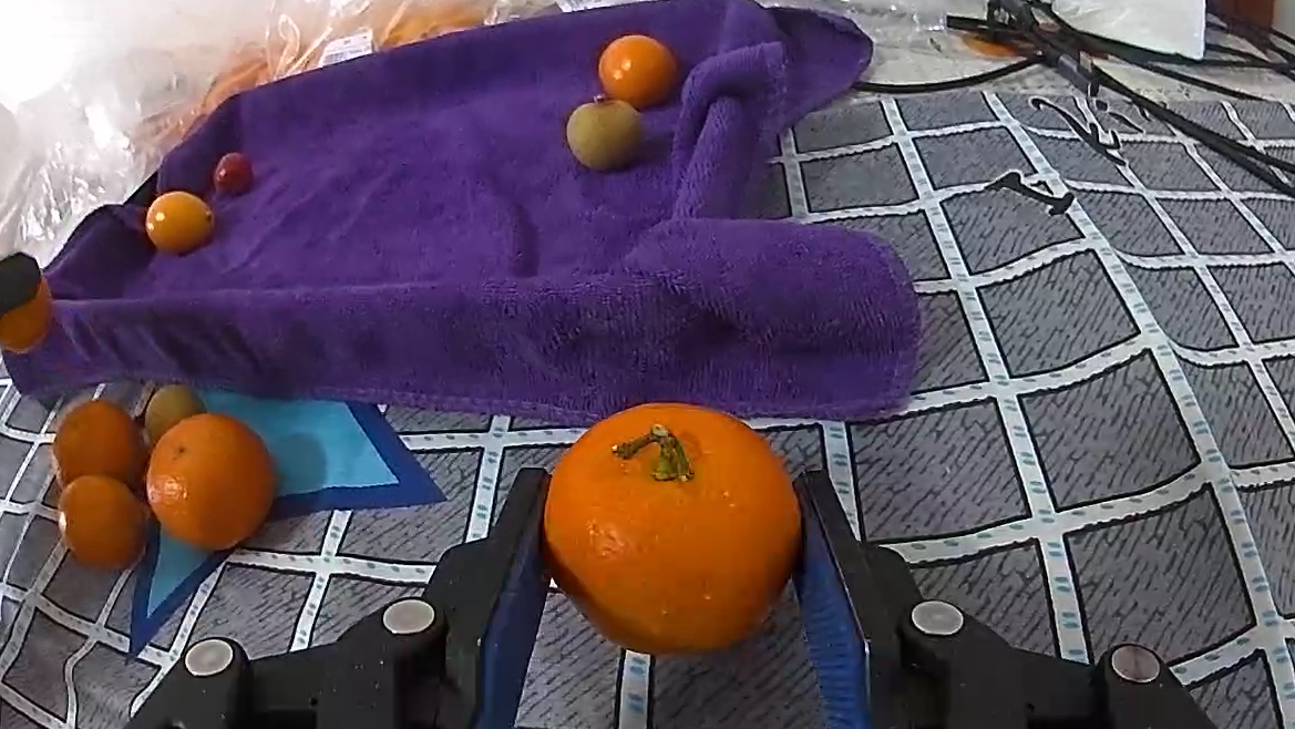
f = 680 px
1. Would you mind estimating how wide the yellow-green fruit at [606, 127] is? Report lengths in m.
0.027 metres
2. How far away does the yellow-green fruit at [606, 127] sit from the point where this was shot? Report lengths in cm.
23.7 centimetres
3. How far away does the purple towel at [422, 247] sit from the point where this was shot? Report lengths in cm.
23.7 centimetres
